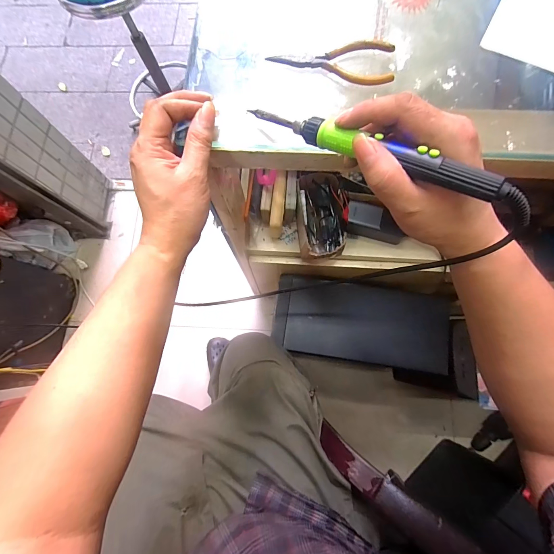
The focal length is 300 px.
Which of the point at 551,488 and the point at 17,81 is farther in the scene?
the point at 17,81

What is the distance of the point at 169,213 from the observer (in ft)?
0.858

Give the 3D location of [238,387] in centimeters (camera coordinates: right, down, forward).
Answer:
(-6.6, 19.1, 51.0)

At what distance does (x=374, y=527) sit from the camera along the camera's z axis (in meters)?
0.447

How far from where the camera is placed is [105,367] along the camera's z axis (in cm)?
23.8

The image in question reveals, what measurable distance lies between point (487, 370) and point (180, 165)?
35.9 cm

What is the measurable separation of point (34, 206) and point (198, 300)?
0.639 m

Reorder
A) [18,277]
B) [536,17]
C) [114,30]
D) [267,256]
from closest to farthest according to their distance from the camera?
[536,17]
[267,256]
[18,277]
[114,30]

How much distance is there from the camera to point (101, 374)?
0.773ft

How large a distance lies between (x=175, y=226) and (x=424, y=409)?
118.0cm

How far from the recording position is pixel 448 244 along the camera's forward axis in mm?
245

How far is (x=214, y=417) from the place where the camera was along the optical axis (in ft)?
1.687

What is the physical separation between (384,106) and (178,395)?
3.722 feet

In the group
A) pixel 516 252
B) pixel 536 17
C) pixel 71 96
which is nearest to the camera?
pixel 516 252

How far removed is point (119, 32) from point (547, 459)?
255.1cm

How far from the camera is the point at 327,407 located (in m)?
1.144

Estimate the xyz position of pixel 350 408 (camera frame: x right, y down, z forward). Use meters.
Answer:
(0.279, 0.498, 1.123)

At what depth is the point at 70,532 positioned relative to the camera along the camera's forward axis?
213mm

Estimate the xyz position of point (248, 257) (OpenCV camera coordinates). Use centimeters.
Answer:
(-6.2, -4.3, 65.7)

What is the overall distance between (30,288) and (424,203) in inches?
44.66

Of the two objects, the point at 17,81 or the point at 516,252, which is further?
the point at 17,81

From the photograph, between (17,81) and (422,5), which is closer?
(422,5)

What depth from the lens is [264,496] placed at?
1.399ft
